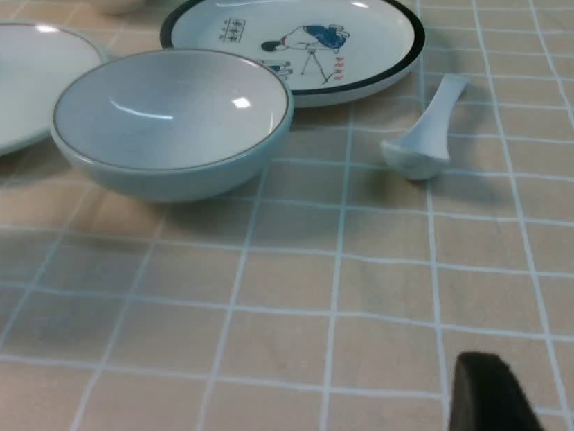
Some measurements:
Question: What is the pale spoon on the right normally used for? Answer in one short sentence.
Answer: It is used for scooping up soup or other food to eat.

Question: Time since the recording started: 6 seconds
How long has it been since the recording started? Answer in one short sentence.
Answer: It has been 6 seconds since the recording started.

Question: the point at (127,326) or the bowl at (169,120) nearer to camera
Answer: the point at (127,326)

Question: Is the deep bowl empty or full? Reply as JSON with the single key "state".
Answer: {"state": "empty"}

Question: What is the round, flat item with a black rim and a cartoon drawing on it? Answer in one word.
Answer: Plate

